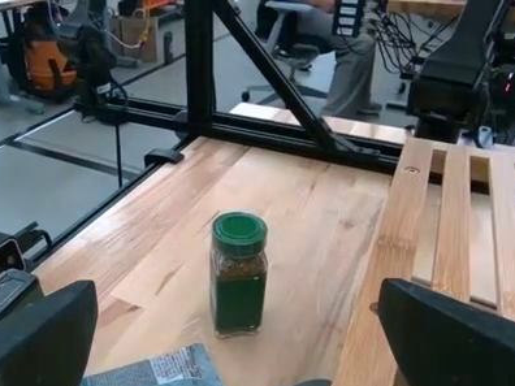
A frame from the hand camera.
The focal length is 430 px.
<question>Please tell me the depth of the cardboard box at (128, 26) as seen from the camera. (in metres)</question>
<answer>Its depth is about 3.378 m.</answer>
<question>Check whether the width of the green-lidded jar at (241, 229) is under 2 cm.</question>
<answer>No</answer>
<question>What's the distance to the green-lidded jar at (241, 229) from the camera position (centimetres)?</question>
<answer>I'd estimate 33.4 cm.</answer>
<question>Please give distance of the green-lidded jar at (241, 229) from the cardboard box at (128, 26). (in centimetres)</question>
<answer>Around 351.9 cm.</answer>
